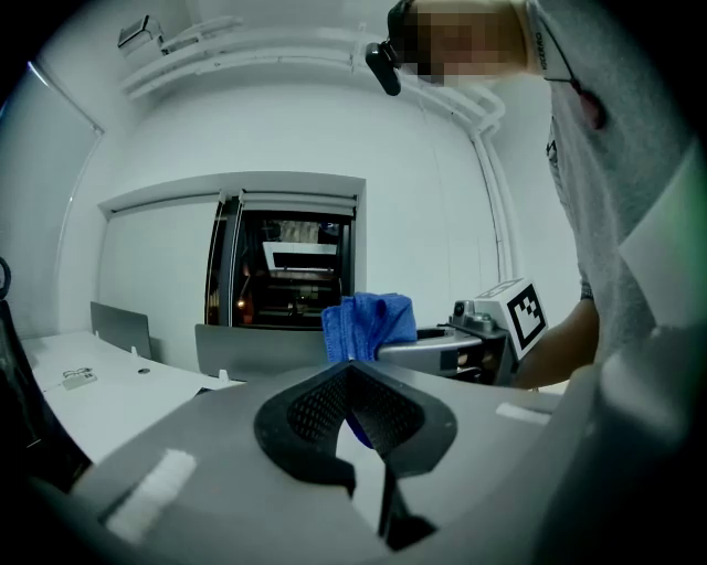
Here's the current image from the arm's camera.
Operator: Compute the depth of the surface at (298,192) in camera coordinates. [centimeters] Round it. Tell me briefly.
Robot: The camera is separated from the surface at (298,192) by 90 cm.
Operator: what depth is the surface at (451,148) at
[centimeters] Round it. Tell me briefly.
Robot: In this image, the depth of the surface at (451,148) is roughly 101 cm.
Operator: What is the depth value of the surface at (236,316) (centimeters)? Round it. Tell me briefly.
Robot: The camera sees the surface at (236,316) at a depth of 86 cm.
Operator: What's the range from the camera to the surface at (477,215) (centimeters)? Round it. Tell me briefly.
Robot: The camera is separated from the surface at (477,215) by 102 cm.
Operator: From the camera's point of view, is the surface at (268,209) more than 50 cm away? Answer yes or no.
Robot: Yes.
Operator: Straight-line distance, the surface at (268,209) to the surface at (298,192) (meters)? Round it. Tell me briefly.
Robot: The surface at (268,209) and the surface at (298,192) are 0.21 m apart.
